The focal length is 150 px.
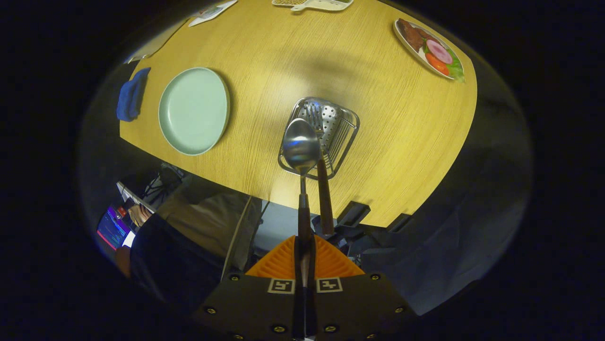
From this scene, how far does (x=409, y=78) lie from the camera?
17.7cm

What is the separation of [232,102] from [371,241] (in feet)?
2.71

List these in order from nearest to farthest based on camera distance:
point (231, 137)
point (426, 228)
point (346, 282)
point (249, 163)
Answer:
point (346, 282) → point (231, 137) → point (249, 163) → point (426, 228)

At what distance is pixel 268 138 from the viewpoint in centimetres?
26.9

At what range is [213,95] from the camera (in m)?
0.21

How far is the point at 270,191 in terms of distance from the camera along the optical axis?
1.105 ft

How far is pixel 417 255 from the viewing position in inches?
19.31

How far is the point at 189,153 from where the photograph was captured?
258 millimetres

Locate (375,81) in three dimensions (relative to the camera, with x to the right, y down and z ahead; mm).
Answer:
(117, -185, 194)

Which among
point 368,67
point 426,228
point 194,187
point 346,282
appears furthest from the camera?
point 426,228

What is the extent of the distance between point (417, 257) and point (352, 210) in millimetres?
562

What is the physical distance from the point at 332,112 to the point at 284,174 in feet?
0.54

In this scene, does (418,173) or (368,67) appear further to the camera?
(418,173)

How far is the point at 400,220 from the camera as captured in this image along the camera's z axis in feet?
1.21

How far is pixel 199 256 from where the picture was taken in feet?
0.73

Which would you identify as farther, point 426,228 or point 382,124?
point 426,228

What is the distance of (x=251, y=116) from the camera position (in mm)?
246

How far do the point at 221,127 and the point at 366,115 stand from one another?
25.6 cm

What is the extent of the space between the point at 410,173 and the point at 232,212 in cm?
46.4

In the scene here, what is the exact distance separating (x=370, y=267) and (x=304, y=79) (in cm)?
96.9

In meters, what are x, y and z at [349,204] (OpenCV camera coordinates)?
(0.101, 0.074, 0.347)

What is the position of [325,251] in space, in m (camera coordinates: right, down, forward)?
(0.015, 0.067, 0.108)

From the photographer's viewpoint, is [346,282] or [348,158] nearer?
[346,282]
